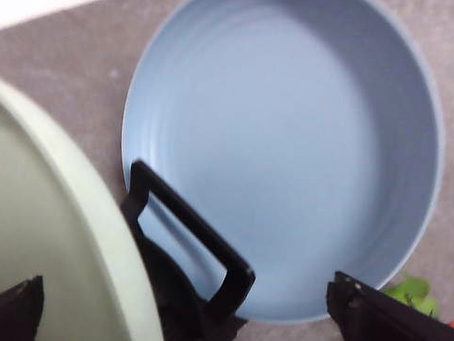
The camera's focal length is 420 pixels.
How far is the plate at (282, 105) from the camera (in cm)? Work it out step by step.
Real span ≈ 19.4 cm
Edges: (182, 6), (400, 265)
Span in the image = √((400 - 182)² + (265 - 6)²) = 339 px
Depth = focal length · real span / span in the image = 420 · 19.4 / 339 = 24.0 cm
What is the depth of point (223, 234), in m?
0.28
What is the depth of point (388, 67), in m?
0.20
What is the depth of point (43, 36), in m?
0.47
